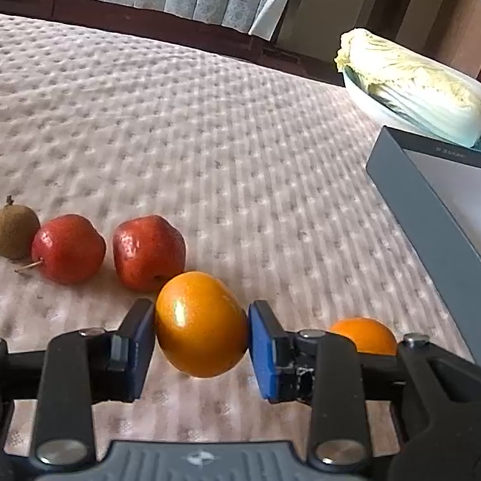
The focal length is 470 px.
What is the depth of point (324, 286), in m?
0.253
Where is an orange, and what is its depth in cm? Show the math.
Location: (201, 325)
Edges: (175, 276), (224, 373)
Size in pixels = sqrt((224 - 175)^2 + (373 - 276)^2) = 109 px
True size: about 3.5 cm
Depth = focal length * true size / size in pixels = 470 * 3.5 / 109 = 15.1 cm
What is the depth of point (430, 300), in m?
0.264
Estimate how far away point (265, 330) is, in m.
0.121
